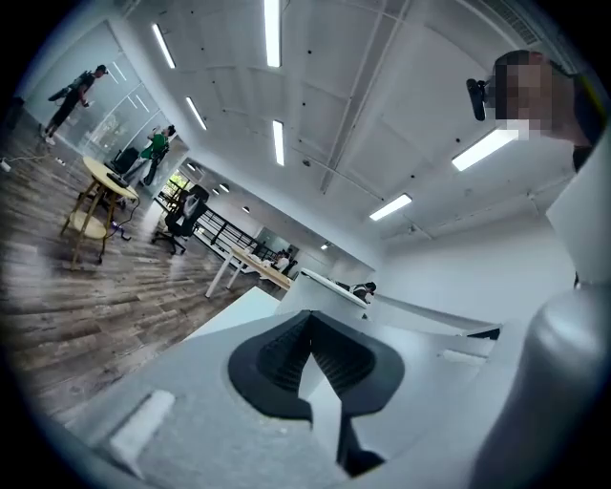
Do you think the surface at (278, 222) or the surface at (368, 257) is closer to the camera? The surface at (368, 257), I think.
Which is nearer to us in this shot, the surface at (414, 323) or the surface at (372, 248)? I'd say the surface at (414, 323).
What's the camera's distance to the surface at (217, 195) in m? 5.12 m.
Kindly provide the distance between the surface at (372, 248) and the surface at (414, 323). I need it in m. Around 2.41 m, point to point.
